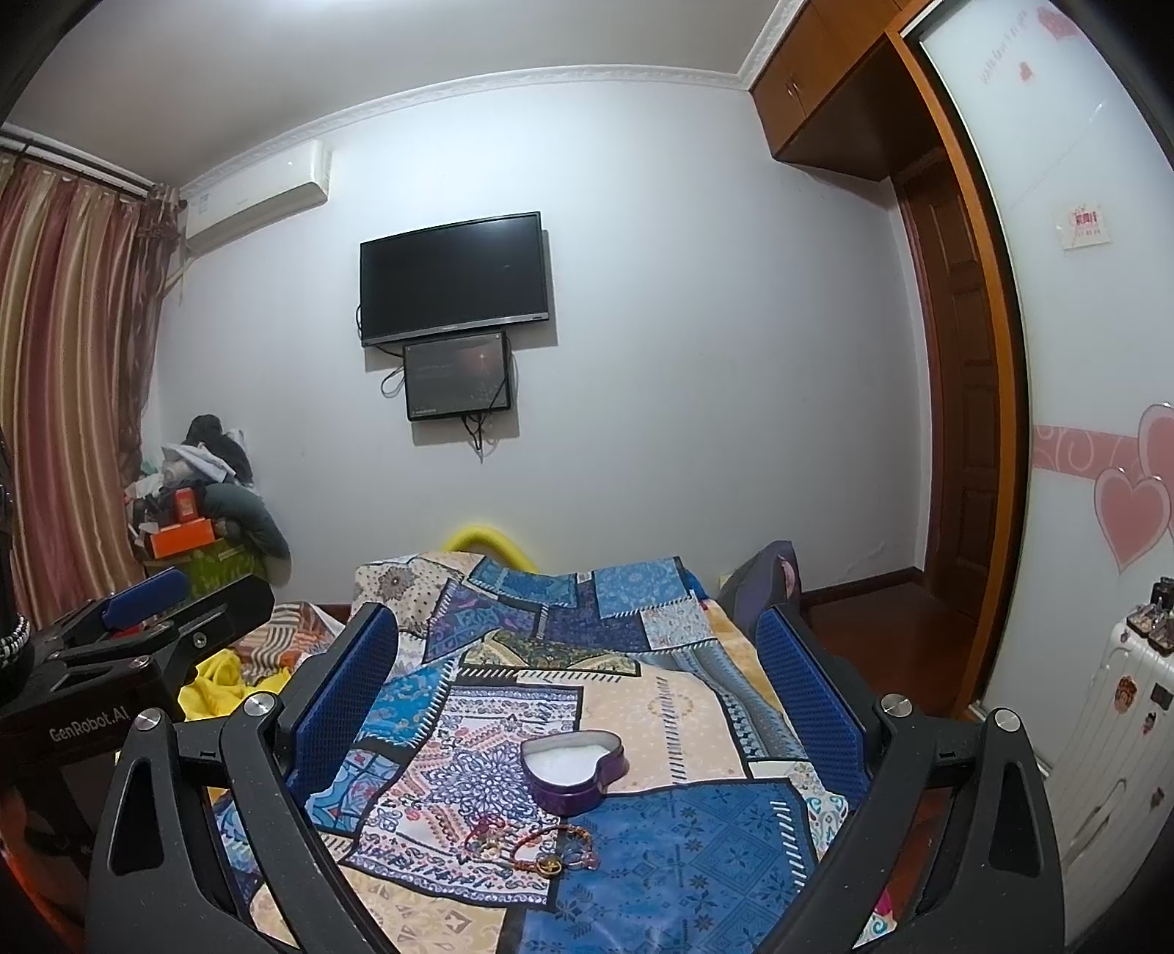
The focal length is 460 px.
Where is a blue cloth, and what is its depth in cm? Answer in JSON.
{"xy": [629, 588], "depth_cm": 97.0}
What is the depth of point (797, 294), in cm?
159.1
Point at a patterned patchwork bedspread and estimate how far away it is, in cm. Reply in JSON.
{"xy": [719, 823], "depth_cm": 27.5}
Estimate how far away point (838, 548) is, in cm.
175.9
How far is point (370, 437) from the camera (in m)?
1.661
